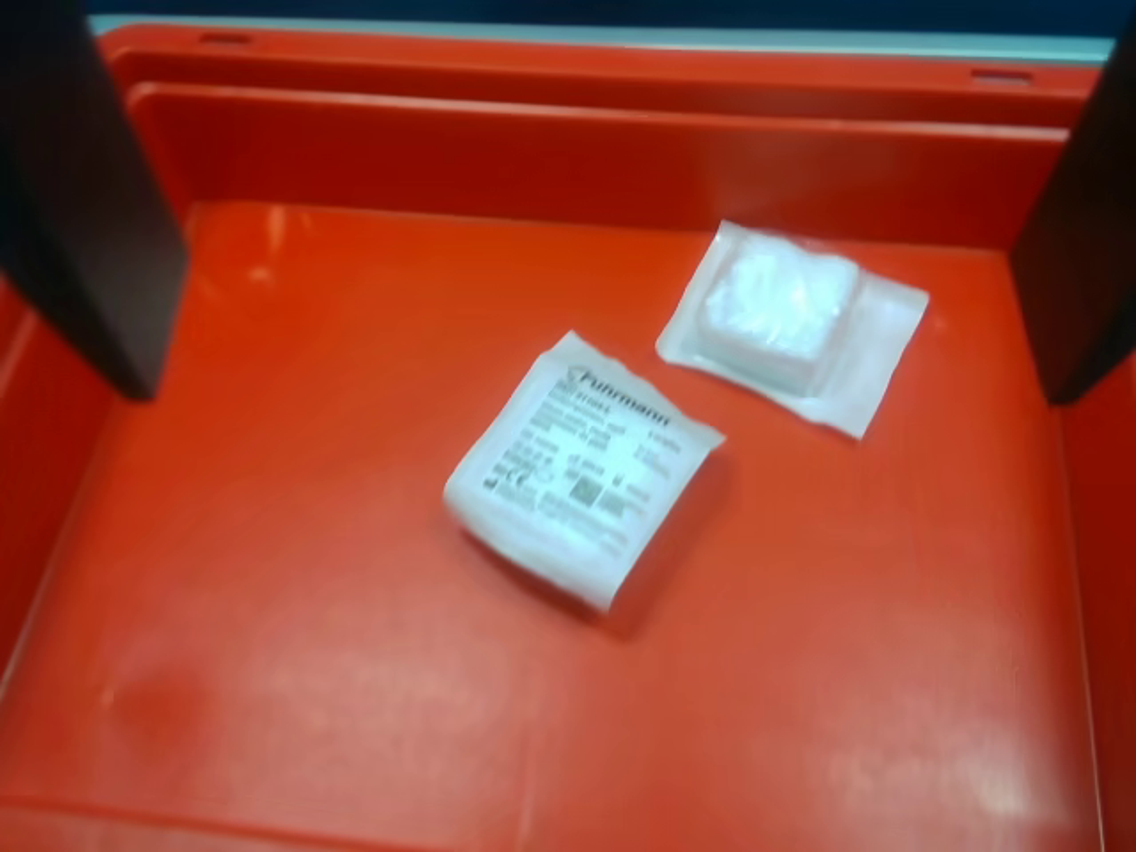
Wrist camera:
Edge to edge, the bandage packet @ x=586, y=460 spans 6.9 cm.
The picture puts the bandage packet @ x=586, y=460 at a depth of 36.7 cm.
